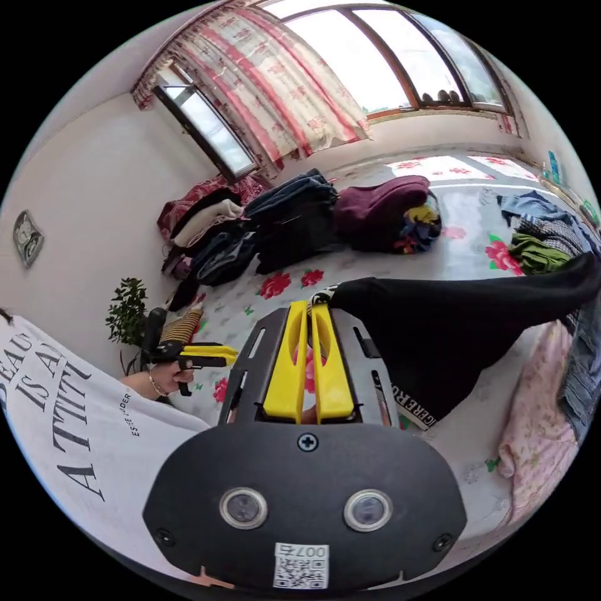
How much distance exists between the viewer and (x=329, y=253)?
0.66 metres

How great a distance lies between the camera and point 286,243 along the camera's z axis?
66.1 cm

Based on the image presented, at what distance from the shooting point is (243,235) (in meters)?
0.84

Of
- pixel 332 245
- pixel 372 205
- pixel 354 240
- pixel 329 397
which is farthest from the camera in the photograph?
pixel 332 245

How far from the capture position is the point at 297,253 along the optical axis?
2.218 feet

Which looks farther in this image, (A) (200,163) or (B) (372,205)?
(A) (200,163)

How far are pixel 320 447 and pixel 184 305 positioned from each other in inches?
56.59

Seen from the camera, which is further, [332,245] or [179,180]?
[179,180]

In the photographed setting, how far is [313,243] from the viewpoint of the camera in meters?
0.63

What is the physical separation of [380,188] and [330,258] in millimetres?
313

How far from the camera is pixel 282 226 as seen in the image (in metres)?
0.64

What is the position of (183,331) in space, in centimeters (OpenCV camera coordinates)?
(-62.2, 14.2, 80.4)

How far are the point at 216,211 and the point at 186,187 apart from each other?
4.699 ft

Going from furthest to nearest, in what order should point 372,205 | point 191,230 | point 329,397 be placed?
point 191,230 > point 372,205 > point 329,397

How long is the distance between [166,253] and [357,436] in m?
1.96

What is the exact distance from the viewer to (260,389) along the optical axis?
65 mm

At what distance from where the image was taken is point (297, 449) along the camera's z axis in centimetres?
4.2

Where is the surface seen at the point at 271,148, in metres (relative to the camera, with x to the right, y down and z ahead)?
(-0.293, -1.603, 1.353)

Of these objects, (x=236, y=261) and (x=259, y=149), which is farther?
(x=259, y=149)

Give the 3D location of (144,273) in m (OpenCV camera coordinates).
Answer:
(-1.430, -0.284, 1.220)

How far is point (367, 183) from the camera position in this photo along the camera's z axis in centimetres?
95.0

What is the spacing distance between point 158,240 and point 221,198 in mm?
1132

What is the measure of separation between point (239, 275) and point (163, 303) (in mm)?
1093
